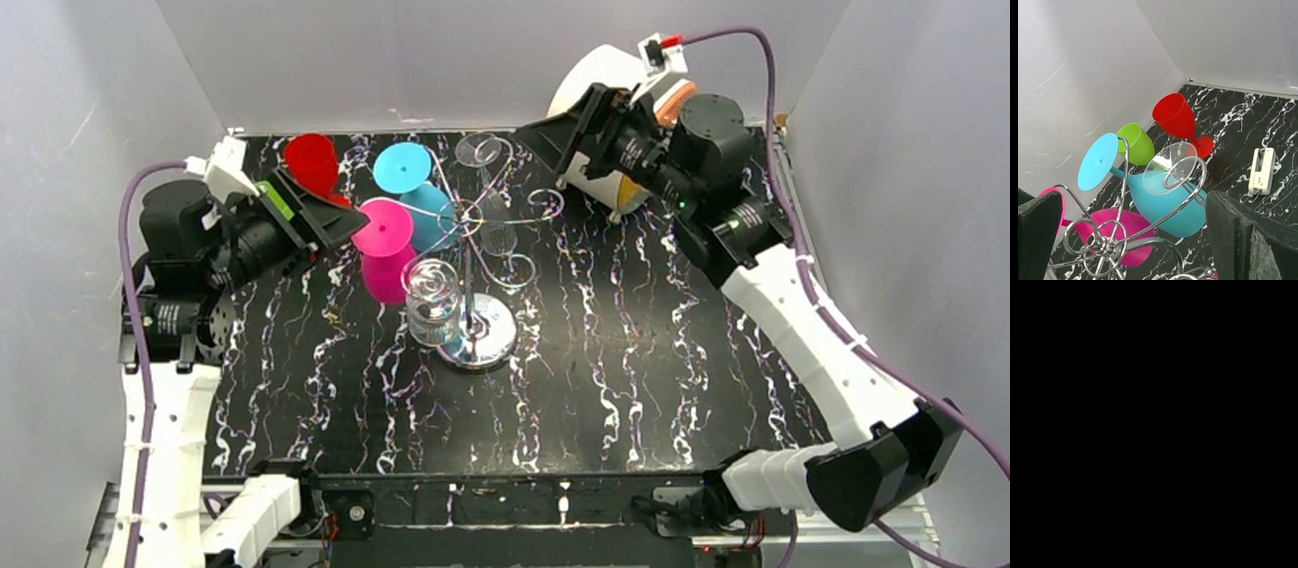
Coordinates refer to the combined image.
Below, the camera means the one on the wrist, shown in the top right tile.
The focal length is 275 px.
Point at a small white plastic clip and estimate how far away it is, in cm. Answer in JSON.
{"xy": [1262, 170], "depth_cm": 54.8}
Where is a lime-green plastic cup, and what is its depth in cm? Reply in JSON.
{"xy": [1137, 141], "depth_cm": 60.9}
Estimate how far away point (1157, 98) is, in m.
0.91
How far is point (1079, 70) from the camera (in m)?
0.73
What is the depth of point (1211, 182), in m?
0.64
